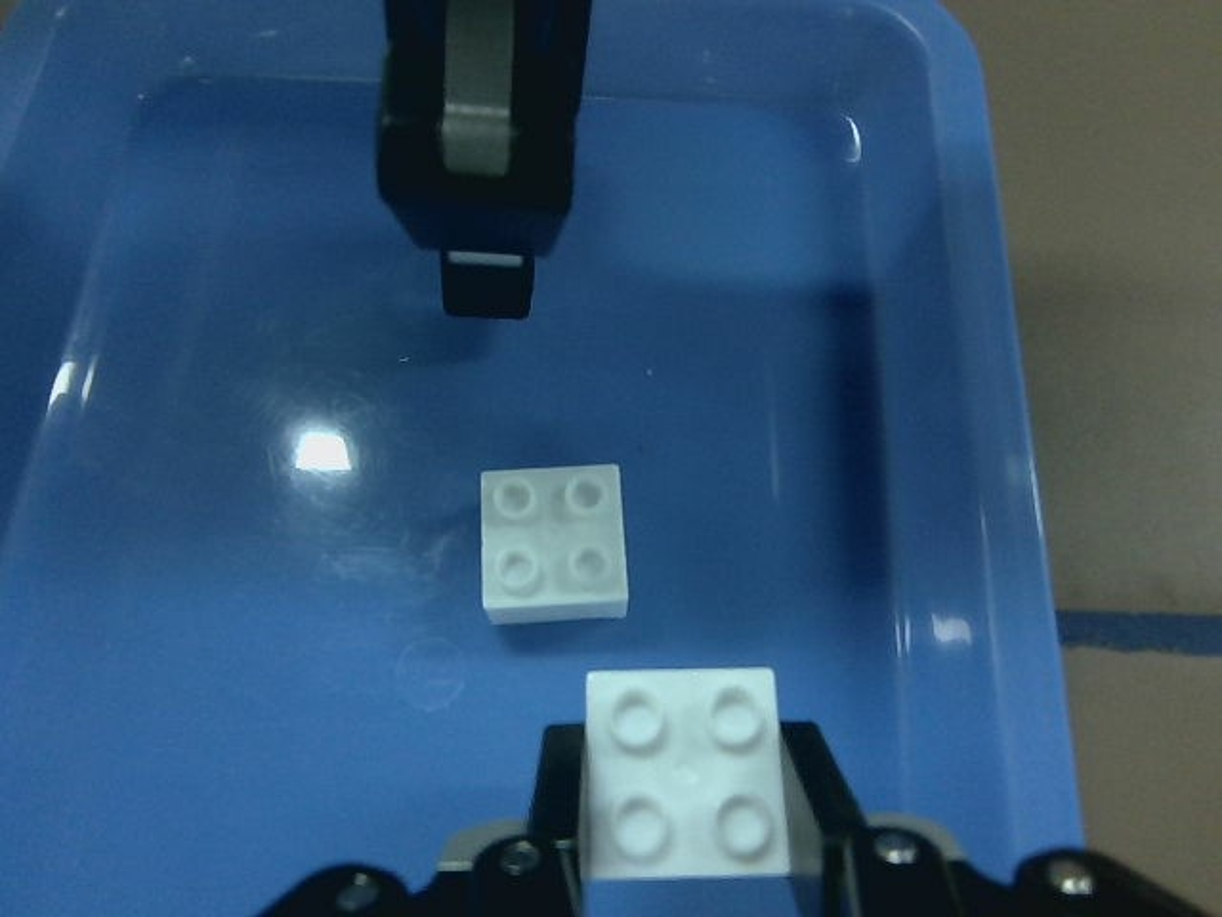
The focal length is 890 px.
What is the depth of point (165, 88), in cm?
26.6
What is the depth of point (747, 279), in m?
0.246
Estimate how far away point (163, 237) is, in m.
0.249
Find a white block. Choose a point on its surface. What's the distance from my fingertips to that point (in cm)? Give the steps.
Where the fingertips would meet: pixel (680, 778), depth ≈ 16.0 cm
White block: pixel (554, 558), depth ≈ 19.6 cm
Forward = object depth − fingertip depth = 19.6 − 16.0 = 3.6 cm
Right of the fingertips ≈ -2.5 cm
Down from the fingertips ≈ -3.6 cm
Straight-line distance = √(forward² + right² + down²) = √(3.6² + (-2.5)² + (-3.6)²) = 5.7 cm
